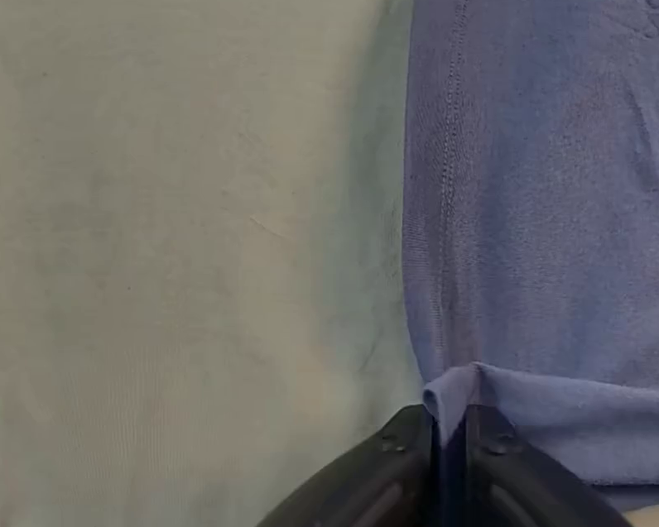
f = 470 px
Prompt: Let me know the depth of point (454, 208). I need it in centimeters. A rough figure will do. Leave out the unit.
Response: 14

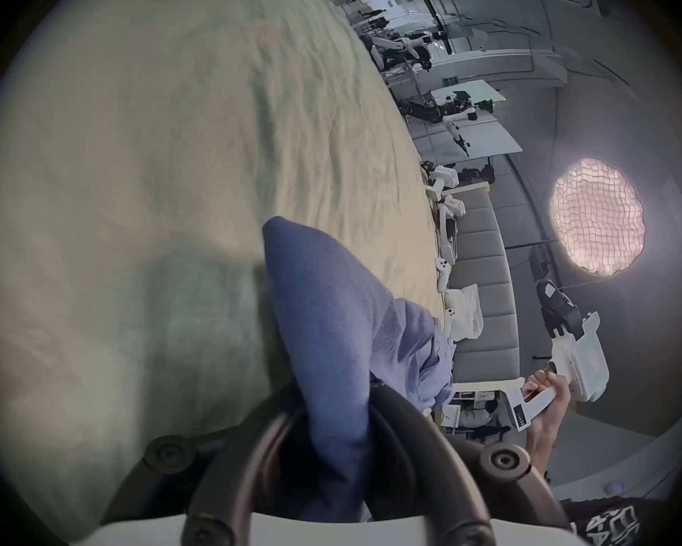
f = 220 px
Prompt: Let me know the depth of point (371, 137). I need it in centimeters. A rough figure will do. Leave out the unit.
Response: 29

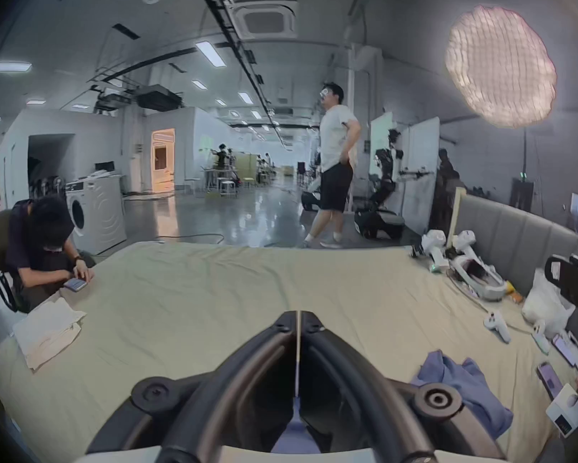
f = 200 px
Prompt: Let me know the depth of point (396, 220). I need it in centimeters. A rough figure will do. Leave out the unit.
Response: 251

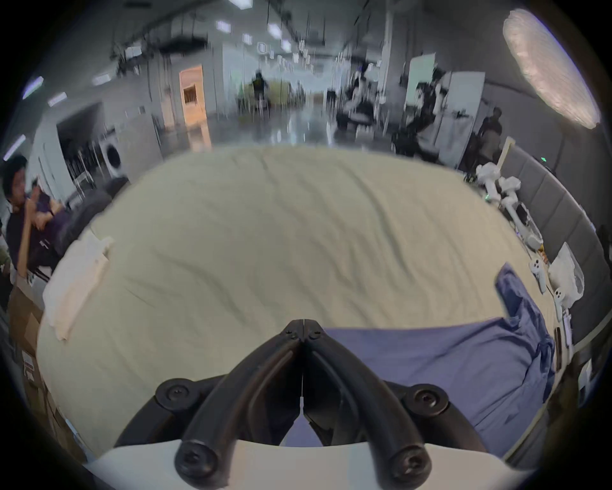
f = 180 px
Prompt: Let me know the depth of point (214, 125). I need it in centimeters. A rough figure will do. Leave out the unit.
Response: 390

